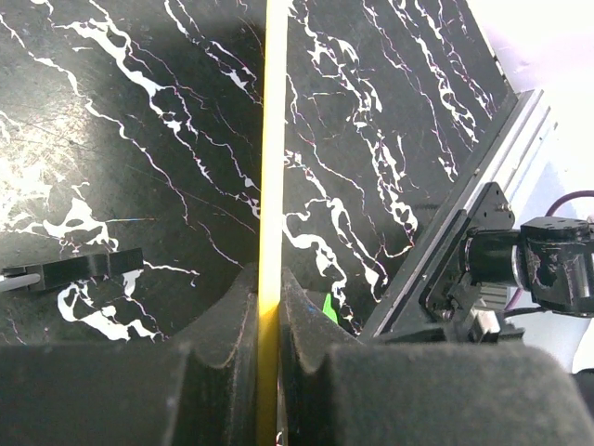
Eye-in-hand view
The z-distance from the camera to pixel (118, 243) is 253 millimeters.
The z-distance from the camera to pixel (475, 137) is 501 millimeters.
The z-distance from the camera to pixel (359, 269) is 379 millimeters.
